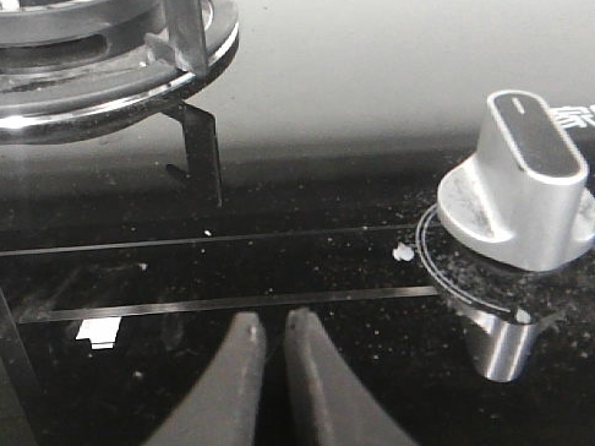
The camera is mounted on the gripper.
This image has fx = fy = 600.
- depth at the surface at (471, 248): 0.165m.
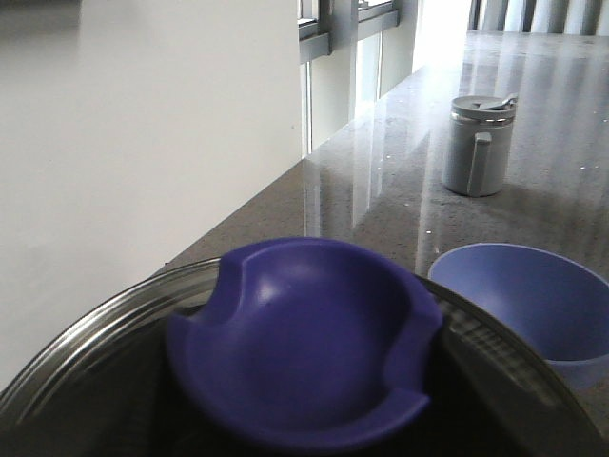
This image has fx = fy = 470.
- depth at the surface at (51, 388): 0.075m.
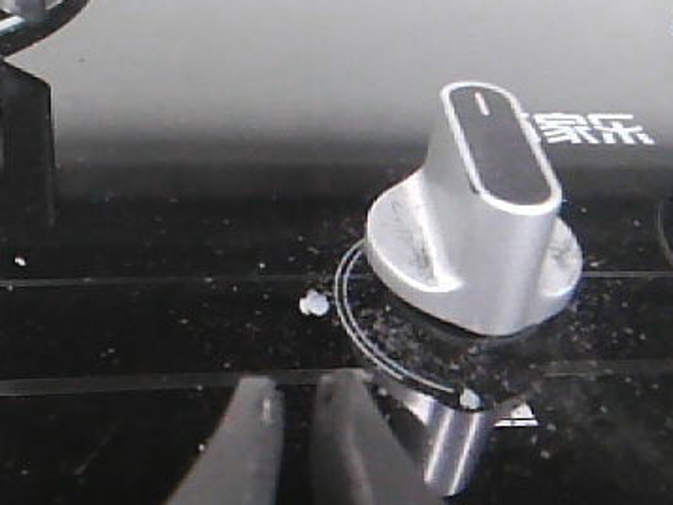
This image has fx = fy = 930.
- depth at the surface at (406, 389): 0.173m.
